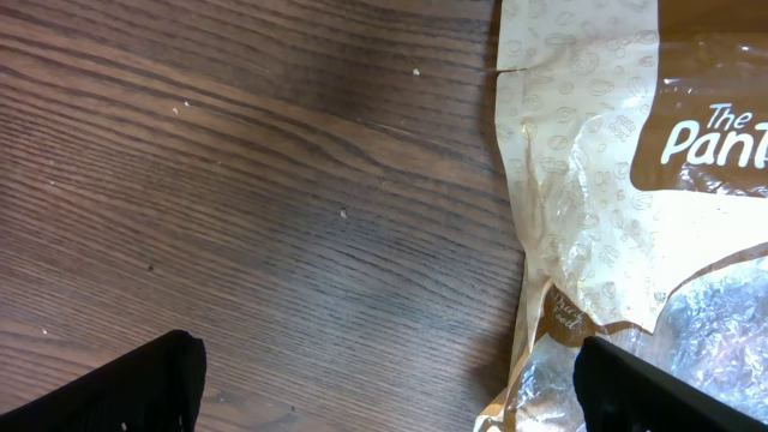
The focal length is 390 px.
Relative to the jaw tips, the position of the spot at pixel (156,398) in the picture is lower.
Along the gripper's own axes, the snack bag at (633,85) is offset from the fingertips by 7.2 centimetres right, 5.7 centimetres up and 4.6 centimetres forward.
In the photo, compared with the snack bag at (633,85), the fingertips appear lower.
